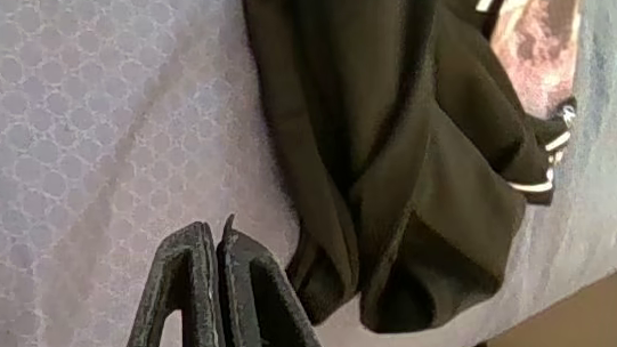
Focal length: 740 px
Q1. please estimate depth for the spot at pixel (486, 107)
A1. About 34 centimetres.

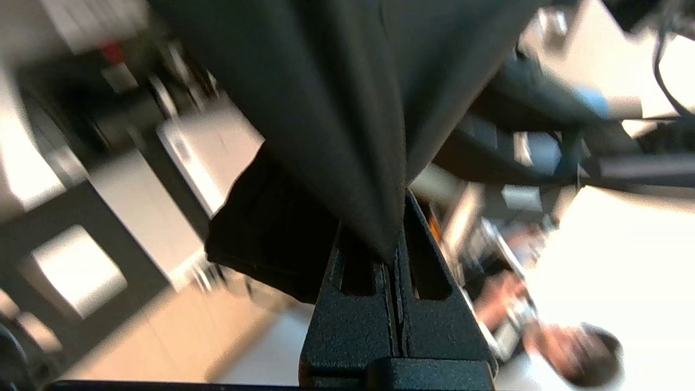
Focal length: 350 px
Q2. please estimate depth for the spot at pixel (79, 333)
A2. About 31 centimetres.

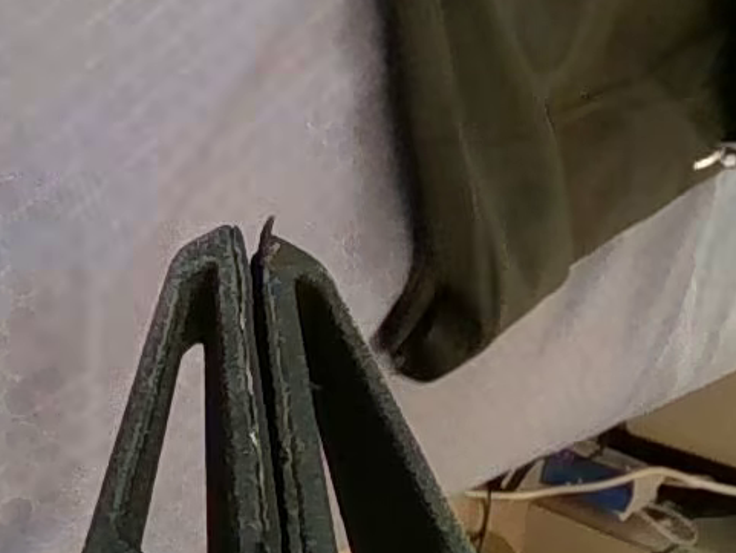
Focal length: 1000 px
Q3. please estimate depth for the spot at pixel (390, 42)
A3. About 29 centimetres.

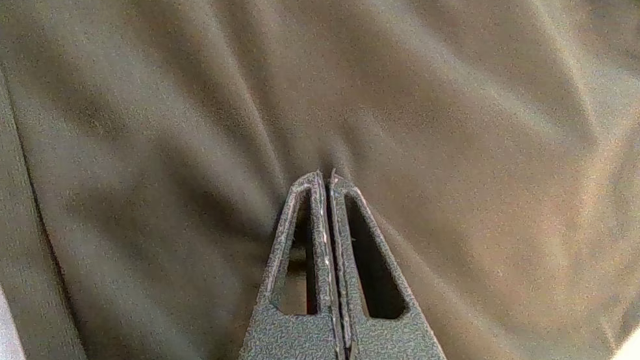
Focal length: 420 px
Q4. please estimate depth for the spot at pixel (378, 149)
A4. About 16 centimetres.

